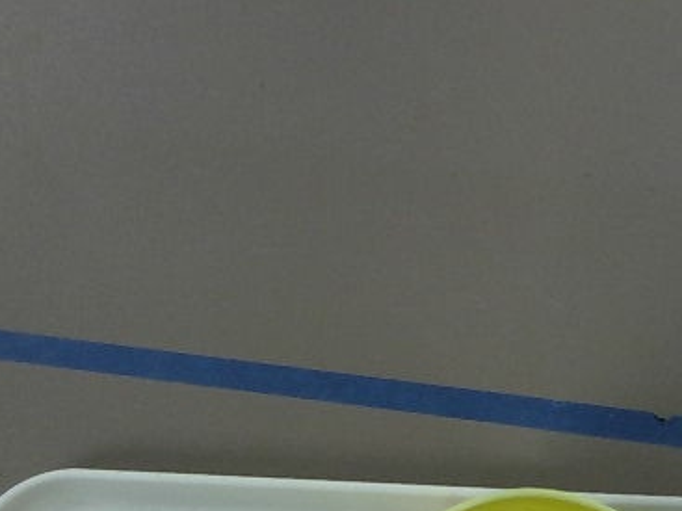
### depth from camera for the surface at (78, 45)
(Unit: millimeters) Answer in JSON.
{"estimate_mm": 321}

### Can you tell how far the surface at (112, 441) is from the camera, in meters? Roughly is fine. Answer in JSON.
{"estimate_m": 0.28}

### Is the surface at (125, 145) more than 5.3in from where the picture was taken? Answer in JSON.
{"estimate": true}

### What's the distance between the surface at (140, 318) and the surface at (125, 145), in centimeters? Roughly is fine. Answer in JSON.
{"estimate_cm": 6}

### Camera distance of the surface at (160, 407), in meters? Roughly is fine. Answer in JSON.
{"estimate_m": 0.28}

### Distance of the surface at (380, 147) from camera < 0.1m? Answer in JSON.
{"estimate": false}

